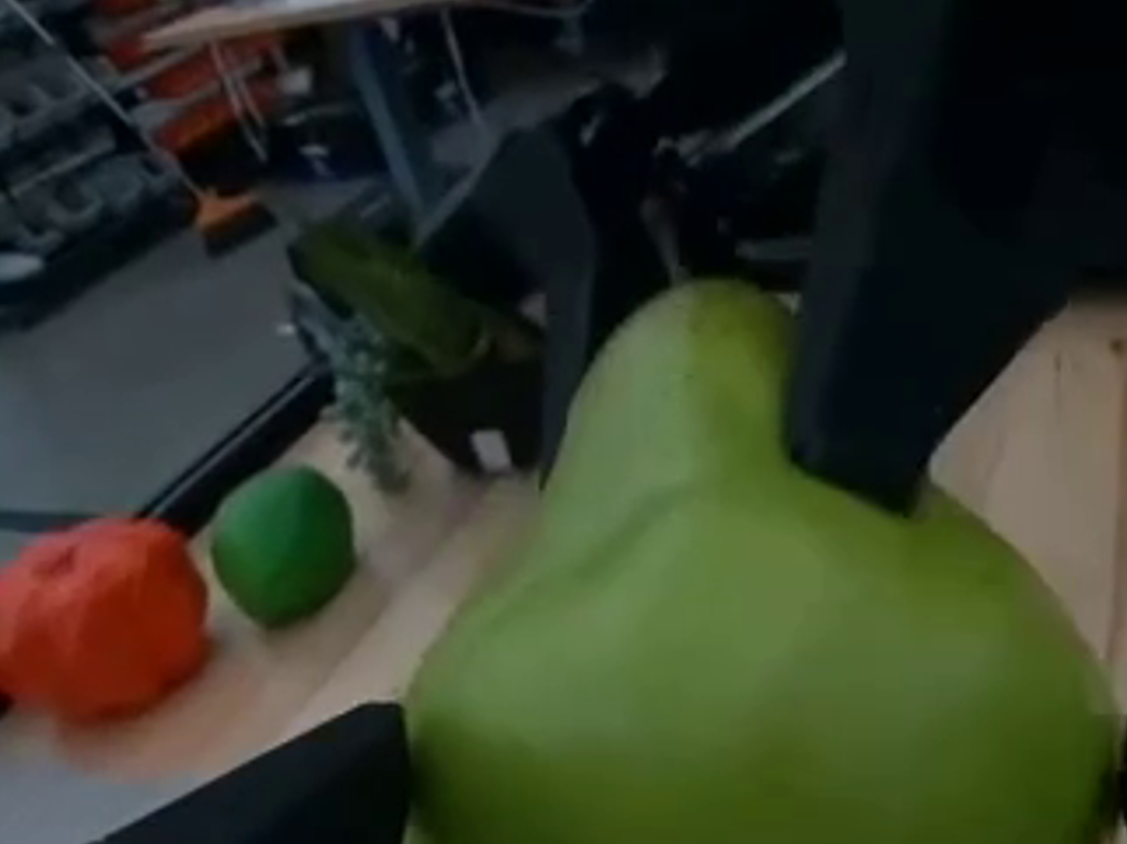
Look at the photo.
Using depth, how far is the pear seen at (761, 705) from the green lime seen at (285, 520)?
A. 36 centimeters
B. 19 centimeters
A. 36 centimeters
